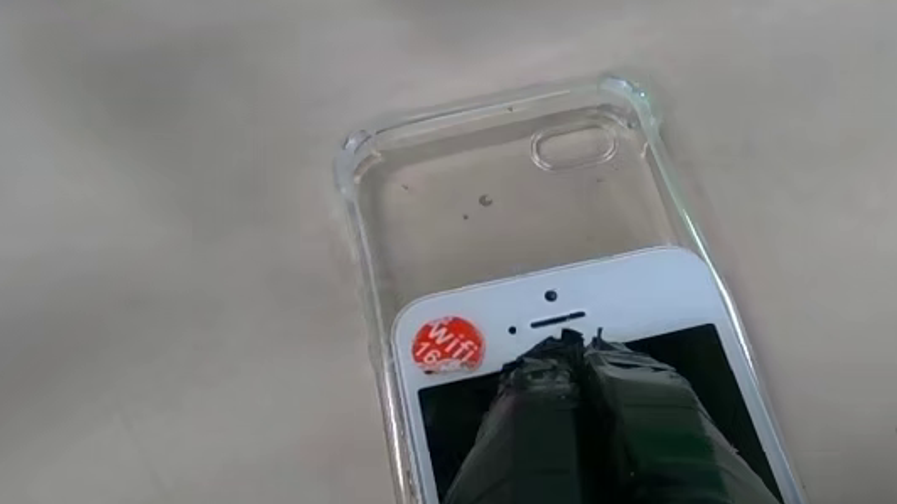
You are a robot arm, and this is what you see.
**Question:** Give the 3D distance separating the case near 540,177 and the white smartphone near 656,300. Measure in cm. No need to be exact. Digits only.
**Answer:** 3

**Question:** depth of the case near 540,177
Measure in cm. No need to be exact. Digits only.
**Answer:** 12

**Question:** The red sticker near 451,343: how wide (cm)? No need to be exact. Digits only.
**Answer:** 1

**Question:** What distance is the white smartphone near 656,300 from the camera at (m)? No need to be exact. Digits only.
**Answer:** 0.11

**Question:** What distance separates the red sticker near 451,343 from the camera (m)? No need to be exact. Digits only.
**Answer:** 0.11

